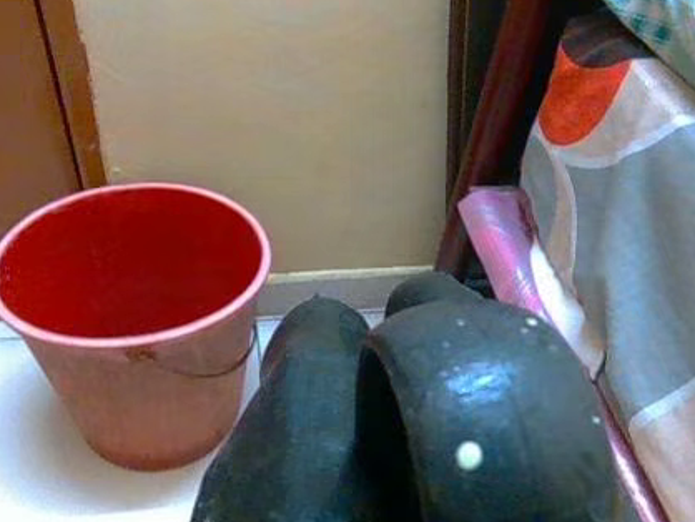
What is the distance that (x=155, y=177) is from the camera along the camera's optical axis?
86.8cm

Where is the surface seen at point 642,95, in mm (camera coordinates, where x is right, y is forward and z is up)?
(233, 540, 130)

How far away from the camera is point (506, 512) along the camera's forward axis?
63mm

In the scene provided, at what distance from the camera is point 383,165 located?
2.955ft

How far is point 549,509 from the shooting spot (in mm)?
64

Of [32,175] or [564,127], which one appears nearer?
[564,127]

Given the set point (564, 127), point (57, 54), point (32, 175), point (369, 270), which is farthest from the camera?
point (369, 270)

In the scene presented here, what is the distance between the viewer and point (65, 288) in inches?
32.18

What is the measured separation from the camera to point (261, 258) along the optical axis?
76.0 centimetres

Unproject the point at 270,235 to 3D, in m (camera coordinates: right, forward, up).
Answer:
(-0.108, 0.955, 0.036)

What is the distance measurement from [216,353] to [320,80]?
34.0 cm

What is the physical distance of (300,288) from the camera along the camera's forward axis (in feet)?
3.348

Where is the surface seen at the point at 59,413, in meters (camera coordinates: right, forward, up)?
(-0.384, 0.891, -0.203)

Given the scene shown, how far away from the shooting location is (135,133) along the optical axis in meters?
0.824

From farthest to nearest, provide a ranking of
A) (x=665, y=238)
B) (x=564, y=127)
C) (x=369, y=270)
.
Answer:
(x=369, y=270) → (x=564, y=127) → (x=665, y=238)

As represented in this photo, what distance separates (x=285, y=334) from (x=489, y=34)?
718 millimetres

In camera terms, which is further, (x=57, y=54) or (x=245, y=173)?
(x=245, y=173)

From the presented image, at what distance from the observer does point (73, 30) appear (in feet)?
2.404

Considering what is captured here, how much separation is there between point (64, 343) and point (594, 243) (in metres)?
0.502

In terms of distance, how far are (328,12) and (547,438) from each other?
751 mm

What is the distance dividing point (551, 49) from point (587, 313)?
0.274 meters

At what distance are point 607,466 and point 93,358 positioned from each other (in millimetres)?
665

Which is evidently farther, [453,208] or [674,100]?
[453,208]
